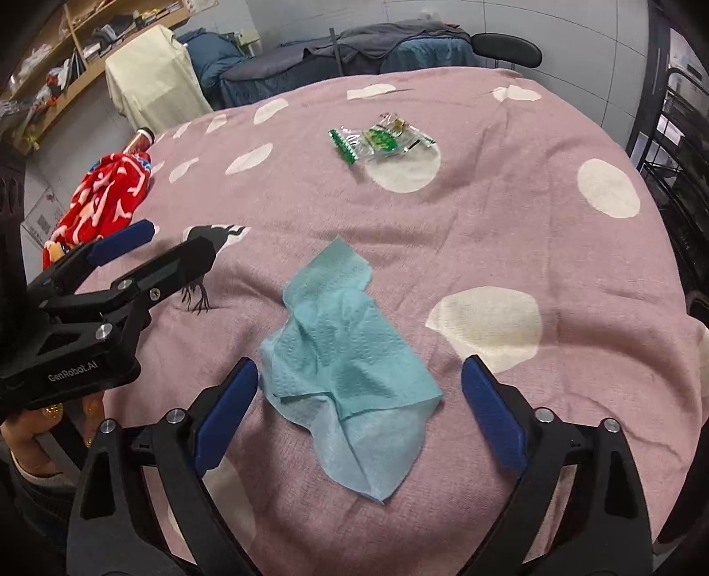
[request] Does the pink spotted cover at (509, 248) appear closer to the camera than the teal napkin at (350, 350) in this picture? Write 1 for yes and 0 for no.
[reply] 0
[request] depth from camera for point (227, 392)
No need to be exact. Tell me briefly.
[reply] Point (227, 392) sits about 9 cm away.
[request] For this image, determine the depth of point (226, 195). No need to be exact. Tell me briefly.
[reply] Depth: 25 cm.
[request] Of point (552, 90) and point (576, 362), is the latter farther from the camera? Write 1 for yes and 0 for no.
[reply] 0
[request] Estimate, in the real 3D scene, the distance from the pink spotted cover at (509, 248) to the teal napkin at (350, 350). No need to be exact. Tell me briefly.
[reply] They're about 15 cm apart.
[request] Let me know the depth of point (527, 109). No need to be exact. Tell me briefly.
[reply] About 20 cm from the camera.
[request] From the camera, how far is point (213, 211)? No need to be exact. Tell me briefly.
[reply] It's about 24 cm away.
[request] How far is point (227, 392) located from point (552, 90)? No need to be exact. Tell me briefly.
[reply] 137 cm or so.
